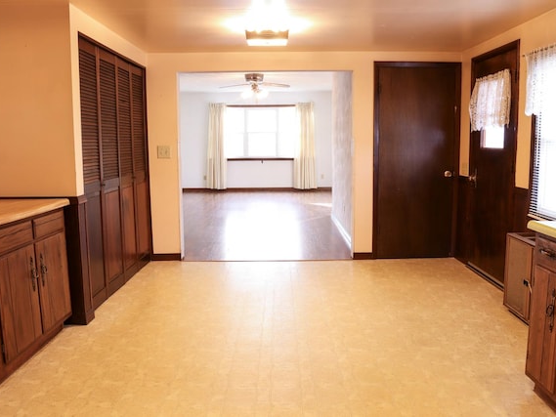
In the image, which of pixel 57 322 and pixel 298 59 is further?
pixel 298 59

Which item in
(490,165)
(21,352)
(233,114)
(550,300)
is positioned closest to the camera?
(550,300)

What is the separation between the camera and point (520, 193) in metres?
4.02

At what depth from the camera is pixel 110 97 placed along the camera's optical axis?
14.0 feet

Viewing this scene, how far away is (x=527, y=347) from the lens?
2.86m

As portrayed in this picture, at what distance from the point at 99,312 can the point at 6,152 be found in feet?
4.31

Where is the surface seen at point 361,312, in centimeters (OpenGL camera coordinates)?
(62, -78, -380)

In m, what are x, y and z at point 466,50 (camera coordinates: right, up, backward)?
(1.91, 1.60, -5.18)

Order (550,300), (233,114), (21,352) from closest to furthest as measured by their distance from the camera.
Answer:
(550,300), (21,352), (233,114)

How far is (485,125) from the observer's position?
4628mm

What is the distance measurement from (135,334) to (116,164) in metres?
1.64

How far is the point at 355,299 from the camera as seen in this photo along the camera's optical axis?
162 inches

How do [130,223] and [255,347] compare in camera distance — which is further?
[130,223]

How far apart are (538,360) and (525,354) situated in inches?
23.9

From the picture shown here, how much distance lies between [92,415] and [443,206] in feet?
13.7

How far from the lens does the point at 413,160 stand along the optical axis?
17.8 ft

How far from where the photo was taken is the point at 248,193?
38.6 feet

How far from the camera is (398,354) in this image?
305cm

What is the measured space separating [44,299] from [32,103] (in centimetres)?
132

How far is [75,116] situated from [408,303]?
9.24 feet

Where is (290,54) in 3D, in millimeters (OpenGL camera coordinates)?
(131, 1584, -5253)

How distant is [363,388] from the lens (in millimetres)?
2649

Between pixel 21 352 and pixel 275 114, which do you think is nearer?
pixel 21 352
